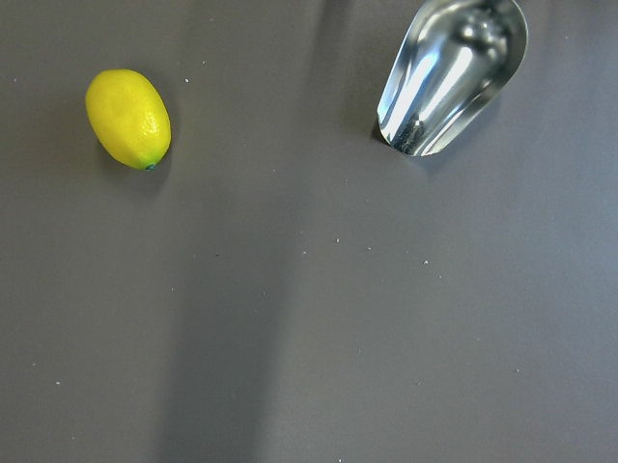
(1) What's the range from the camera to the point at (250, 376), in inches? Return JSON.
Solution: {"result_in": 15.8}
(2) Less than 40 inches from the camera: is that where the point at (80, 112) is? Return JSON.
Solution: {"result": true}
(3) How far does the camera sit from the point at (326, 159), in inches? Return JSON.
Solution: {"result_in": 16.3}
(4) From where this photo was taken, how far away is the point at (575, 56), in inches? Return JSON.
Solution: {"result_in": 16.4}
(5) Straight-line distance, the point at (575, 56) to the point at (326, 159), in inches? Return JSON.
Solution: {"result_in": 9.9}
